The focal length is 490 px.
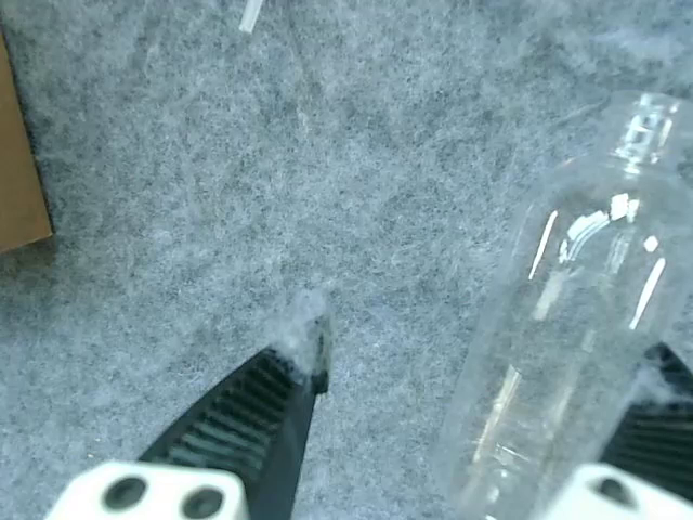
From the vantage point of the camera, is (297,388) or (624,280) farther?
(624,280)

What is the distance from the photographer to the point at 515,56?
5.00 inches

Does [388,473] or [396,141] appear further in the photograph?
[388,473]

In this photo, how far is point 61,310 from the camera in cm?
16.9

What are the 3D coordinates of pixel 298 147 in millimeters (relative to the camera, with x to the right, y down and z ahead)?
(-14, -32, 142)

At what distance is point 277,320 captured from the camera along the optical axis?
15.8 cm

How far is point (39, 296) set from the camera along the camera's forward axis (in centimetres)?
16.8

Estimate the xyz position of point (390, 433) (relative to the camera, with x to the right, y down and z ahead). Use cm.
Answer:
(1.5, 5.8, 16.4)

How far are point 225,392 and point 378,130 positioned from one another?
0.268ft

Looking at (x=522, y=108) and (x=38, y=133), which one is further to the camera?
(x=38, y=133)

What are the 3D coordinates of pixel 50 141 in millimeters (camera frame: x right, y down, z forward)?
(-91, -36, 152)

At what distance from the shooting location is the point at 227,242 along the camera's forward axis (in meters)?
0.153

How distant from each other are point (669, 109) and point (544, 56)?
0.035 metres

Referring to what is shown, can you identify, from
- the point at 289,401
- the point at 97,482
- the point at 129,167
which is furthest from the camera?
the point at 129,167

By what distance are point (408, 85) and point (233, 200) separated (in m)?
0.061

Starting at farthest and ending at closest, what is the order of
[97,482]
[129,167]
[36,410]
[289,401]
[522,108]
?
[36,410] → [129,167] → [522,108] → [289,401] → [97,482]

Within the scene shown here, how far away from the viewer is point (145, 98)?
0.144 metres

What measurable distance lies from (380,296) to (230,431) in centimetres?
7.4

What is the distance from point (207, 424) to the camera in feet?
0.288

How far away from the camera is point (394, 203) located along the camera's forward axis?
142mm

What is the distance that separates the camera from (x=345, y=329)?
0.511 ft

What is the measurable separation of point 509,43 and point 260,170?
76 mm

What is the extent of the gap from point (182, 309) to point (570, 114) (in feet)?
0.426
